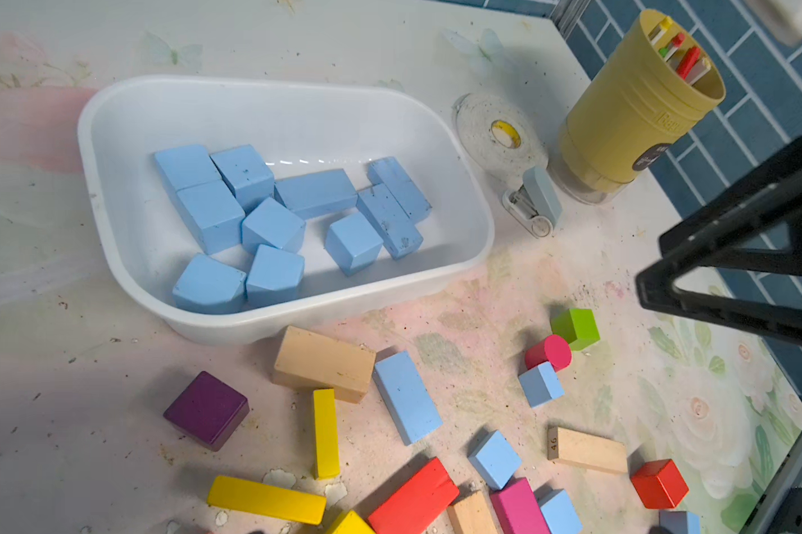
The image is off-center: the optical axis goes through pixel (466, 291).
If the gripper had to move its fingertip point to the tape roll, what x, y, z displacement in millimetres along the camera axes (x right, y down, z forward) would that be?
Answer:
(47, -260, 360)
